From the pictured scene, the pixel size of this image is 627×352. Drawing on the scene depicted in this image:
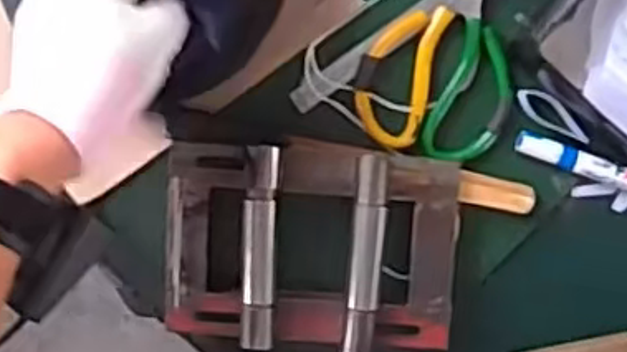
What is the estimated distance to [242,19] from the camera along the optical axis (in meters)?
0.66

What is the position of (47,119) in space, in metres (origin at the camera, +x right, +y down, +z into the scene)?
(-0.138, -0.029, 0.503)

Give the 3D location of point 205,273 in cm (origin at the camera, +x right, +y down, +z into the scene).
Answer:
(-7.5, 6.8, 66.8)

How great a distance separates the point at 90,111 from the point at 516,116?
306mm

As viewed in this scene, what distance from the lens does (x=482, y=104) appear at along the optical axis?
676mm

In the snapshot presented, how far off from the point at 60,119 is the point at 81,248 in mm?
82

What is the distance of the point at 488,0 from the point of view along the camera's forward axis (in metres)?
0.67

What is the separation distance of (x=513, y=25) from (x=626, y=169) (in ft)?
0.42

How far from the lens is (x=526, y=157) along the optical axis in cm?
67.8

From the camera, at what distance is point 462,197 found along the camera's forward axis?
673 millimetres

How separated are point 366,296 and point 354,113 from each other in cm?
13.1

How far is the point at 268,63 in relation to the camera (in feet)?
2.22

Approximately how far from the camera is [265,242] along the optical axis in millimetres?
641

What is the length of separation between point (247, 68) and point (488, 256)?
21.7 centimetres

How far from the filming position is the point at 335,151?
2.189 feet

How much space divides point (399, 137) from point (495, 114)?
6.8cm

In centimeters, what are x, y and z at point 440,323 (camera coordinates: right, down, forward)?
(8.8, 10.2, 66.0)

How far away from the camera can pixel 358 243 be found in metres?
0.64
